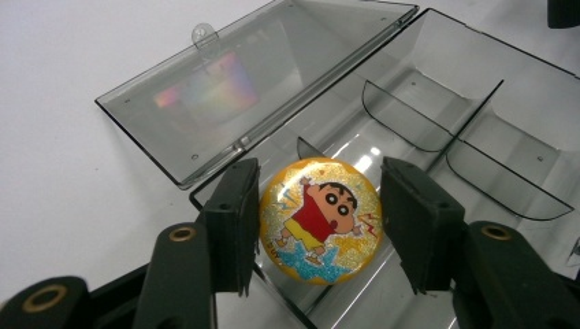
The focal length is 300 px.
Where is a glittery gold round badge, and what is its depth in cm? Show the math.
Pixel: (320, 226)
Endpoints: (321, 158), (321, 284)
Size in the image = 284 - 158 = 126 px
True size ~ 3.9 cm
Depth = focal length * true size / size in the image = 300 * 3.9 / 126 = 9.3 cm
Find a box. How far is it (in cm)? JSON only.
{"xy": [354, 81], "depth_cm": 21.1}
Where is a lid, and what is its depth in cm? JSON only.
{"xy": [199, 108], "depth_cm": 19.6}
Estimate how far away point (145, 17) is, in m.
0.25
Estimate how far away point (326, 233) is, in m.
0.09
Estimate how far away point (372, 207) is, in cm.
9.4
